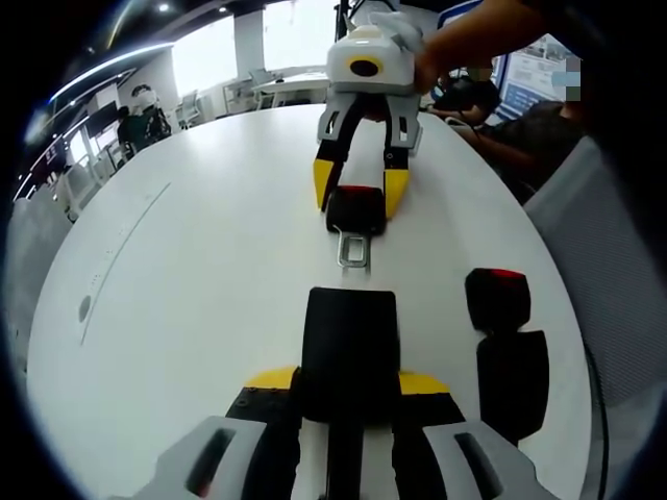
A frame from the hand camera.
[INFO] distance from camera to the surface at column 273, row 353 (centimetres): 13
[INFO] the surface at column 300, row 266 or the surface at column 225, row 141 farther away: surface at column 225, row 141
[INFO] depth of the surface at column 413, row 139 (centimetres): 17
